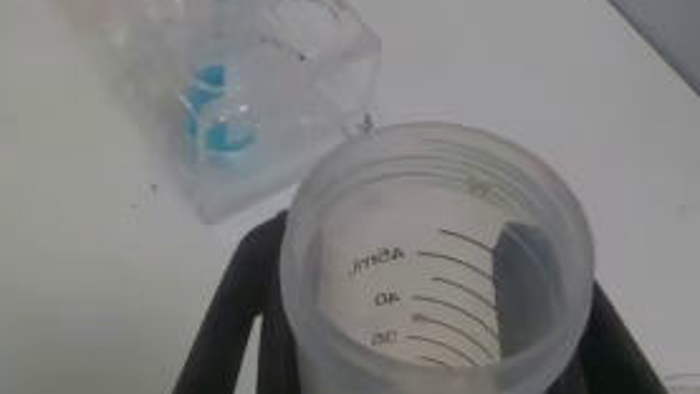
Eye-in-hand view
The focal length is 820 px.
pixel (203, 251) depth from viewpoint = 35.5 centimeters
depth at pixel (567, 71) = 44.0 centimeters
pixel (59, 294) observed depth = 33.5 centimeters
distance camera to pixel (269, 97) = 32.7 centimeters
estimated depth of pixel (97, 357) = 32.4 centimeters
pixel (165, 299) distance from viewpoint = 34.1 centimeters
